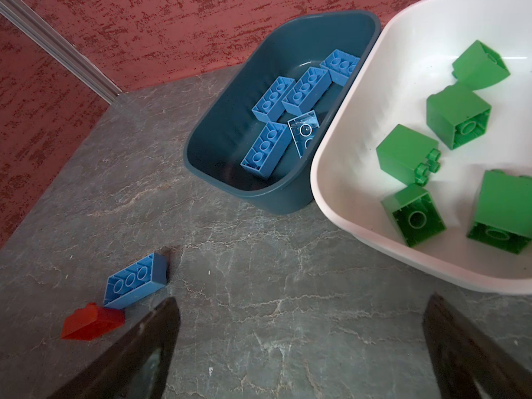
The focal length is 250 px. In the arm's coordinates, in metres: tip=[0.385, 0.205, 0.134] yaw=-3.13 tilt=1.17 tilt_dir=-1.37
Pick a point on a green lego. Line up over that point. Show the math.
Green lego: pixel (506, 218)
Going straight down, the gripper lands at: (364, 343)
Offset right in the image ~ 0.108 m
Offset up in the image ~ 0.055 m
Image right, in the arm's axes = (cos(yaw), sin(yaw)) = (cos(-3.13), sin(-3.13)) = (-1.000, -0.012)
Image up, in the arm's axes = (-sin(yaw), cos(yaw)) = (0.012, -1.000)
Move = offset right * image right + offset up * image up = 0.108 * (-1.000, -0.012) + 0.055 * (0.012, -1.000) = (-0.107, -0.056) m
Target = tip + move = (0.385, 0.205) + (-0.107, -0.056) = (0.278, 0.149) m
Distance to move = sqrt((-0.107)**2 + (-0.056)**2) = 0.121 m
Lined up before moving (within 0.02 m)? 0.121 >= 0.02, so no
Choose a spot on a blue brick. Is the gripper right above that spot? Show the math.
Blue brick: pixel (140, 279)
Going straight down, the gripper lands at: (364, 343)
Offset right in the image ~ -0.220 m
Offset up in the image ~ 0.063 m
Image right, in the arm's axes = (cos(yaw), sin(yaw)) = (cos(-3.13), sin(-3.13)) = (-1.000, -0.012)
Image up, in the arm's axes = (-sin(yaw), cos(yaw)) = (0.012, -1.000)
Move = offset right * image right + offset up * image up = -0.220 * (-1.000, -0.012) + 0.063 * (0.012, -1.000) = (0.221, -0.060) m
Target = tip + move = (0.385, 0.205) + (0.221, -0.060) = (0.606, 0.145) m
Distance to move = sqrt(0.221**2 + (-0.060)**2) = 0.229 m
Lined up (within 0.02 m)? 0.229 >= 0.02, so no
